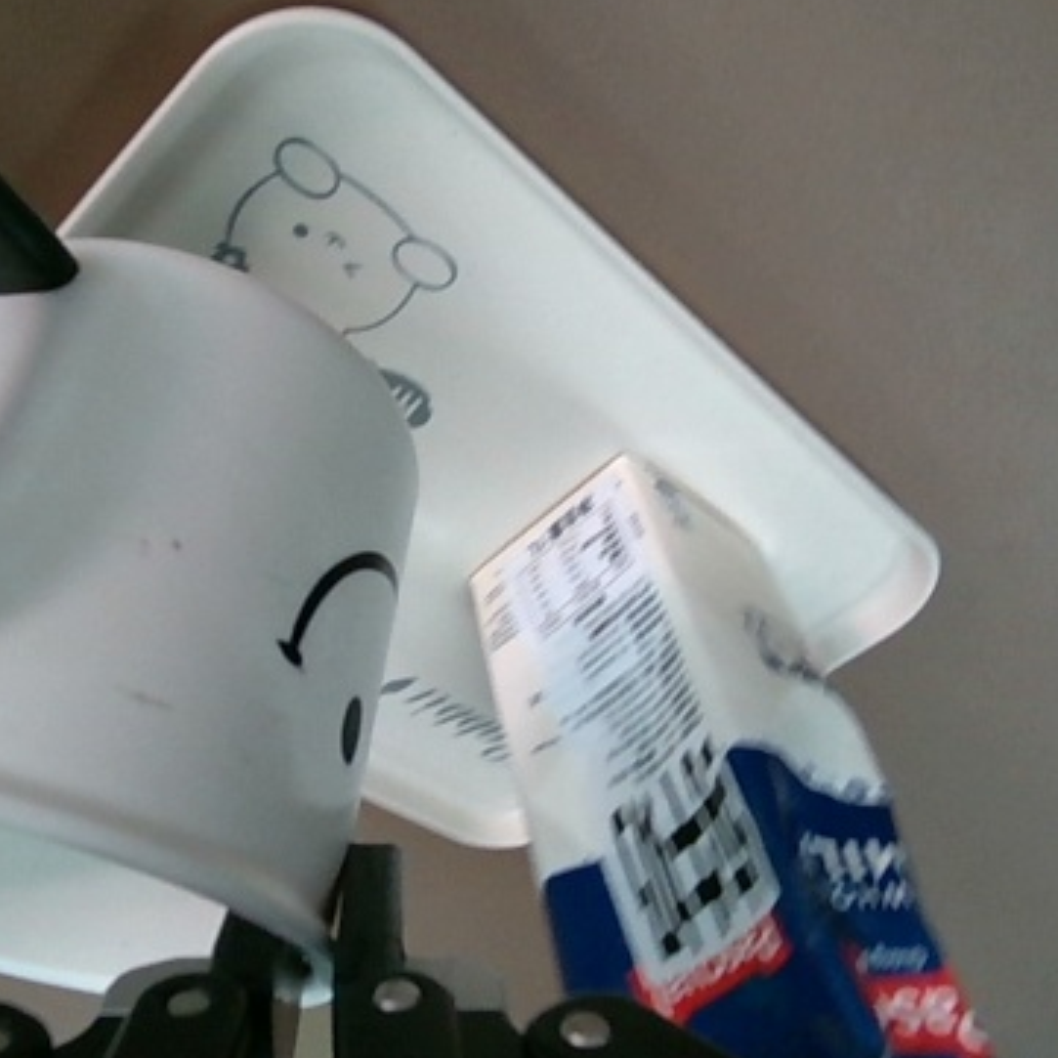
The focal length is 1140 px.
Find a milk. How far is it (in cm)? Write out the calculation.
Position in the image: (681, 731)
Endpoints: (548, 912), (883, 779)
Size in pixels = √((883 − 548)² + (912 − 779)²) = 360 px
Actual size ≈ 9.4 cm
Distance = focal length × actual size ÷ size in pixels = 1140 × 9.4 ÷ 360 = 29.8 cm
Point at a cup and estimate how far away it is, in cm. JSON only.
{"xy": [124, 558], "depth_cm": 12.6}
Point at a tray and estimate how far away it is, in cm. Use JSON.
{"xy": [590, 356], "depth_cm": 32.6}
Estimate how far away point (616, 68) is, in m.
0.27
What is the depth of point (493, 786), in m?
0.46
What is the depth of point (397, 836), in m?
0.48
